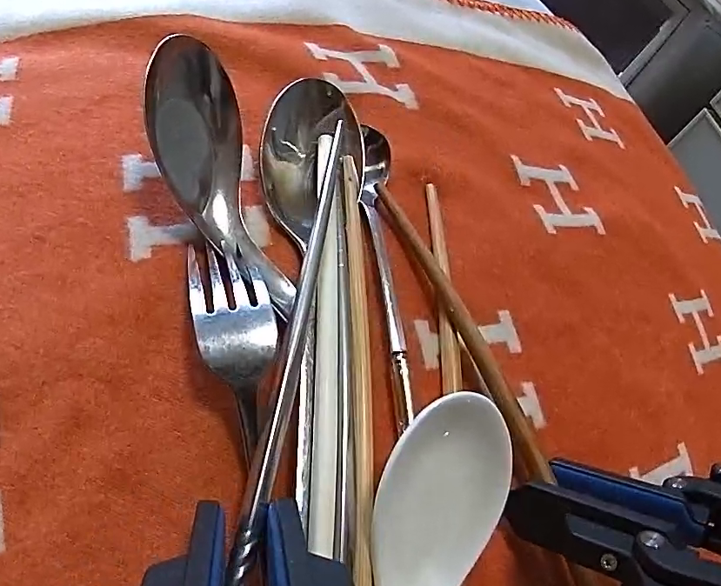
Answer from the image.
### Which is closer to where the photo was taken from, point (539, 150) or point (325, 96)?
point (325, 96)

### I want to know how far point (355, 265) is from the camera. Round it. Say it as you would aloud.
seventeen centimetres

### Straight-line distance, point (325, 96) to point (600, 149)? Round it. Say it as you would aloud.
twenty centimetres

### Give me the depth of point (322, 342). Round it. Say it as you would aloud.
fourteen centimetres

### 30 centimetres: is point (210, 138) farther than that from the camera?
no

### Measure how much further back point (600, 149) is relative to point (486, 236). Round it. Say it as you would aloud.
nine centimetres

